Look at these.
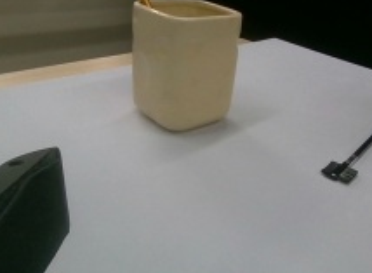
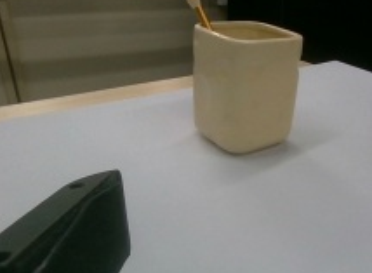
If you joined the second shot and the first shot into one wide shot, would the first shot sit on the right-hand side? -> Yes.
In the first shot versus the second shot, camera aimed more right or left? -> Right.
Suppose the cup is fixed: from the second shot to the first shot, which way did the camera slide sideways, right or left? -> Right.
